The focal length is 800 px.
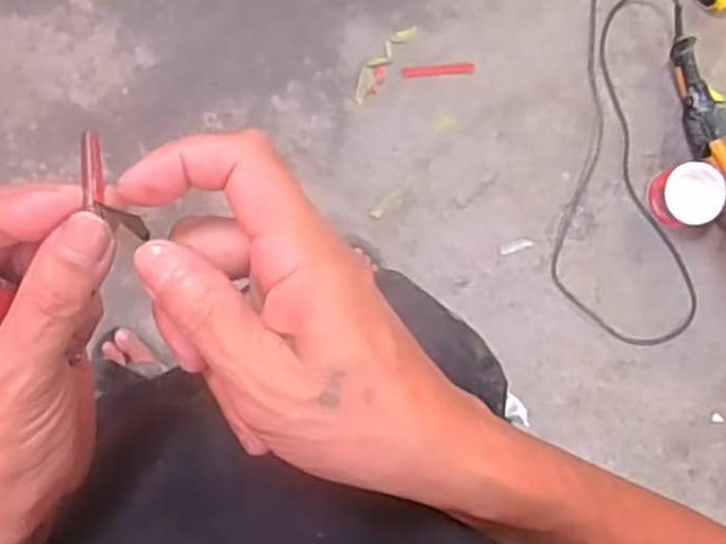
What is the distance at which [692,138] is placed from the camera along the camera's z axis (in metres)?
1.394

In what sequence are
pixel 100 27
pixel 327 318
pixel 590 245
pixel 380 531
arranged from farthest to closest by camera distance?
pixel 590 245 → pixel 100 27 → pixel 380 531 → pixel 327 318

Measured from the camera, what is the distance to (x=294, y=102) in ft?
4.384

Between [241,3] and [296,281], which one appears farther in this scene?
[241,3]

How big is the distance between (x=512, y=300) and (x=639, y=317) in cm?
23.5

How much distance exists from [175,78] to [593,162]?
0.725 meters

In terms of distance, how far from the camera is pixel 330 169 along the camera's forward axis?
4.468 ft

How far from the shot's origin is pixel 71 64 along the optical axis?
1282 millimetres

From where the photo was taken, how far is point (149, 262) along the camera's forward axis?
0.261 m

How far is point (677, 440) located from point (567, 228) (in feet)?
1.426

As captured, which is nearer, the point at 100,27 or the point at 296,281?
the point at 296,281

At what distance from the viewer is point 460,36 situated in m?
1.368

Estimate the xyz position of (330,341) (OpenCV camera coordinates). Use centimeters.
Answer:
(-1.0, 2.2, 25.1)

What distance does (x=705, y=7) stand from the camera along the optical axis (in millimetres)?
1400

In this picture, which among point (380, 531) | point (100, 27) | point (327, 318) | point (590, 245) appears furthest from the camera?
point (590, 245)

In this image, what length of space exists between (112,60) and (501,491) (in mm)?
1184

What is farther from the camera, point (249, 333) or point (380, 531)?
point (380, 531)

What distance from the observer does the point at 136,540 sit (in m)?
0.297

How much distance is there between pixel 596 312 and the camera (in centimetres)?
143.3

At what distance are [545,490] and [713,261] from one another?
4.205ft

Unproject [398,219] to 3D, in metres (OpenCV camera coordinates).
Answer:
(0.060, -0.090, 1.371)

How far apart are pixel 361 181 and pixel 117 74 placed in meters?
0.435

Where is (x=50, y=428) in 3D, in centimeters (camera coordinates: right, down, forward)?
(-10.6, 5.3, 26.9)
